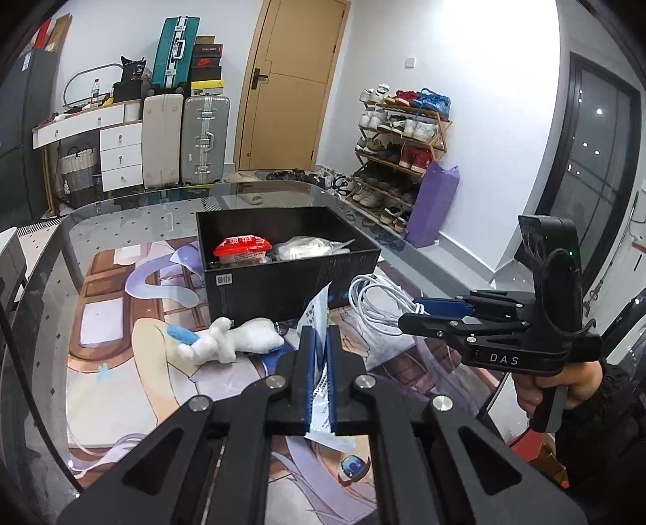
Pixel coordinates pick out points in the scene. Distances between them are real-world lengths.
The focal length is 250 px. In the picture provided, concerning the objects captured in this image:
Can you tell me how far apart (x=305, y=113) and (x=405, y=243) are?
2379 millimetres

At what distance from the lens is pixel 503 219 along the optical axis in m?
1.213

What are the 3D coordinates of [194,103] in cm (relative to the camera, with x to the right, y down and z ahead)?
(-89.4, -115.9, 128.1)

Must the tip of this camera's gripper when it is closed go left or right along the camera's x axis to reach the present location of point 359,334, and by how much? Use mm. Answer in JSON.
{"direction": "right", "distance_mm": 40}

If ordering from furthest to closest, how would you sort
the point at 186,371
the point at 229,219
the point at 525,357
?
the point at 229,219 > the point at 186,371 > the point at 525,357

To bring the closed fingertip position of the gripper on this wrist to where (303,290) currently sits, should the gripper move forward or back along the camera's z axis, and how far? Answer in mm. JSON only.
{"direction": "forward", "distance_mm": 106}

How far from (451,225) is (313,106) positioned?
6.129 ft

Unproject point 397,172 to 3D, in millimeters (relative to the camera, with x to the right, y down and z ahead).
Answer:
(577, -737, 1737)

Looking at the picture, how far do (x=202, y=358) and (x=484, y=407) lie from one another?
0.275 metres

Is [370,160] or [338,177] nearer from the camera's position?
[370,160]

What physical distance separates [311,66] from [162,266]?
2626 millimetres

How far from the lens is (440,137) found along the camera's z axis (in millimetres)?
1330

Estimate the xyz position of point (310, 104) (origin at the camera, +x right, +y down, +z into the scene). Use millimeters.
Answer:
(-115, -1723, 2201)

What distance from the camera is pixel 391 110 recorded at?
150.8 centimetres

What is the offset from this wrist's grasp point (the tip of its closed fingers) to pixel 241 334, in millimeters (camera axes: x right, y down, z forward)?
(-68, 21, 68)

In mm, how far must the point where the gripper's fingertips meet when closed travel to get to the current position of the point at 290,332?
117

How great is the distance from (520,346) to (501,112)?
5.391 feet

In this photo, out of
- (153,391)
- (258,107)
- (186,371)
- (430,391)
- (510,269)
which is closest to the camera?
(153,391)

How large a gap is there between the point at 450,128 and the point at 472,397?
1729mm

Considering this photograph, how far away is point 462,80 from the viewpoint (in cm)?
110.9

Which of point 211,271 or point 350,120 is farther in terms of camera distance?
point 350,120

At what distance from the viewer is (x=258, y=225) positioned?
295 mm

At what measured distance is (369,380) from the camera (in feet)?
0.241

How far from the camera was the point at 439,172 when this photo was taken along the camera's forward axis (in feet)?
4.182

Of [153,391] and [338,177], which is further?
[338,177]

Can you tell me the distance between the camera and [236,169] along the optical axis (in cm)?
224.5

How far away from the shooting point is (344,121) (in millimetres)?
2210
